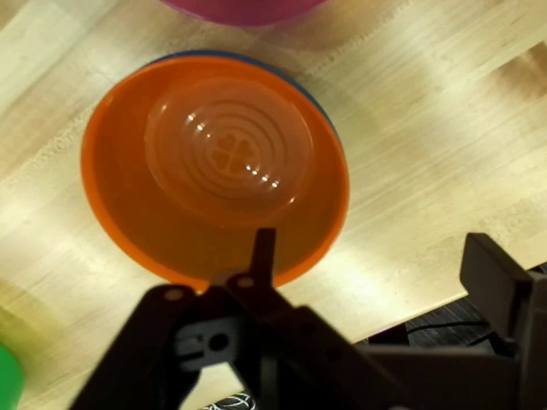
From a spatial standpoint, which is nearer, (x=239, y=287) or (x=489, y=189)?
(x=239, y=287)

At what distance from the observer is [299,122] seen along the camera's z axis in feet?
0.720

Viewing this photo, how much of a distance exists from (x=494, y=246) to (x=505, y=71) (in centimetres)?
11.1

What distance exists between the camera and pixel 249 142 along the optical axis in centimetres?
22.9

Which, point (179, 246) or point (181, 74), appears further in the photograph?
point (179, 246)

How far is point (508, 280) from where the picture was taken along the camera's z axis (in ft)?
0.423

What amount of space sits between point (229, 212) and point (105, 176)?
0.071 meters

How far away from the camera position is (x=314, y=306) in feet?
0.954

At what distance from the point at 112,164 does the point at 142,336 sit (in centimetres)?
13.5

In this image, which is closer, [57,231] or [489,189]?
[489,189]

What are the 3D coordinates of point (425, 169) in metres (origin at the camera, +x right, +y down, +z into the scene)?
(0.087, -0.020, 0.234)

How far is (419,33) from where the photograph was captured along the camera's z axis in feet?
0.661

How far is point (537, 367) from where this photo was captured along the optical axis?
3.06 inches

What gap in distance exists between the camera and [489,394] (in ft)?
0.265

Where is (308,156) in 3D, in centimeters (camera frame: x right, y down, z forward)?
(1.9, -2.6, 22.7)

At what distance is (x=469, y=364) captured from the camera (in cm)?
8.9

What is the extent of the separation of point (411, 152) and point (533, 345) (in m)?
0.158
